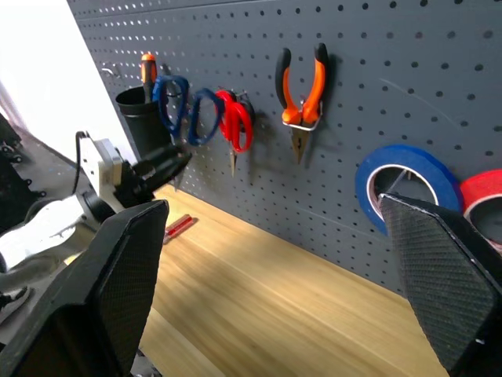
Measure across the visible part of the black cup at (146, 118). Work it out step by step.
Real span ≈ 5.7 cm
Edges: (128, 126), (159, 113)
Apparent span = sqrt((159 - 128)^2 + (126 - 113)^2) = 34 px
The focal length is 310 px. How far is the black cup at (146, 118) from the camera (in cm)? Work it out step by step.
Depth = focal length * real span / apparent span = 310 * 5.7 / 34 = 52.0 cm
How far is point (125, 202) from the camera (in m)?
0.343
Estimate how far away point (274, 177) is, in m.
0.493
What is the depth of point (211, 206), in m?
0.696
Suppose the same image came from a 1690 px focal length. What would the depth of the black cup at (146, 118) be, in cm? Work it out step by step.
Depth = focal length * real span / apparent span = 1690 * 5.7 / 34 = 283.3 cm
